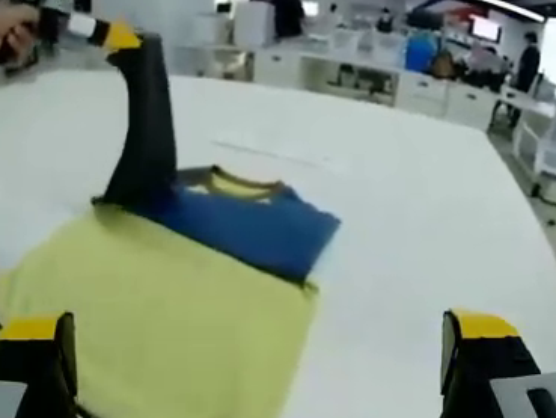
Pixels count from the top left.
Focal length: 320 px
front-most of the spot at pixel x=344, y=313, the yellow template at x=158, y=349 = the yellow template at x=158, y=349
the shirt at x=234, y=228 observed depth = 438 mm
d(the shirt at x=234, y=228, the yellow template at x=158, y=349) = 204 mm
